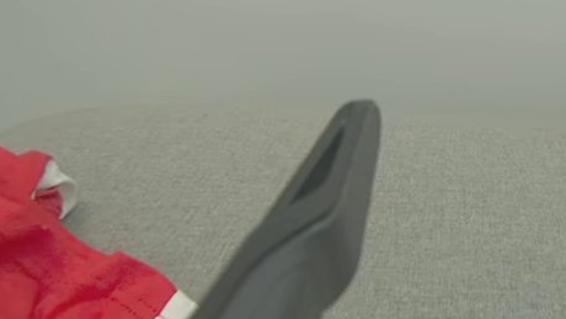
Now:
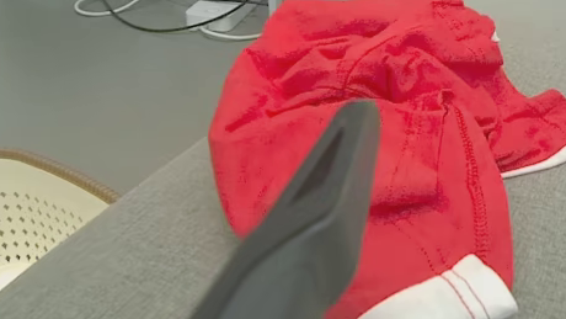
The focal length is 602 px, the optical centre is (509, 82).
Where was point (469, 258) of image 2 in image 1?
out of view
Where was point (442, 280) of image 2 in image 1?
out of view
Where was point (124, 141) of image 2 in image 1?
out of view
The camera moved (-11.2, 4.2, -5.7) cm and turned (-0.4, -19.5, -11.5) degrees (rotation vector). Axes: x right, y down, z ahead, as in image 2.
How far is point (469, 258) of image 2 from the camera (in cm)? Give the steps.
Same point in image 1: out of view, so can't triangulate
Depth by eye ≈ 24.2 cm
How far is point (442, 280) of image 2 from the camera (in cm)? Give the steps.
Same point in image 1: out of view, so can't triangulate
Depth by eye ≈ 23.2 cm
